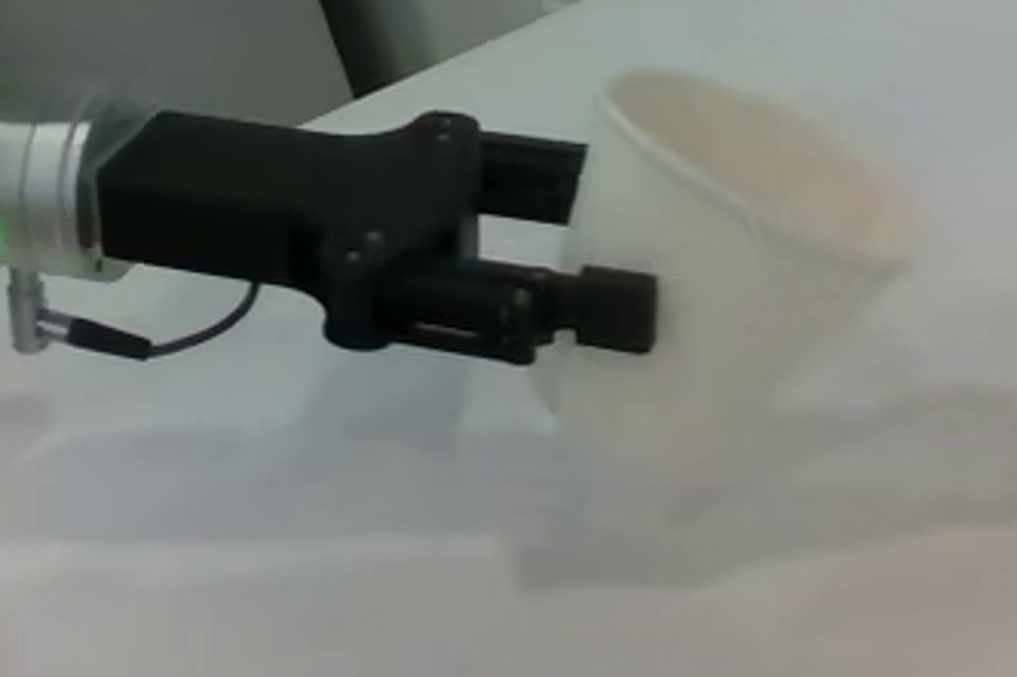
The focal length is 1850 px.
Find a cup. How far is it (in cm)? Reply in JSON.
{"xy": [779, 283], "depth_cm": 42.6}
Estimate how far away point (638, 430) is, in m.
0.456
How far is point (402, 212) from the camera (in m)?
0.471
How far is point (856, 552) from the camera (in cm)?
47.4
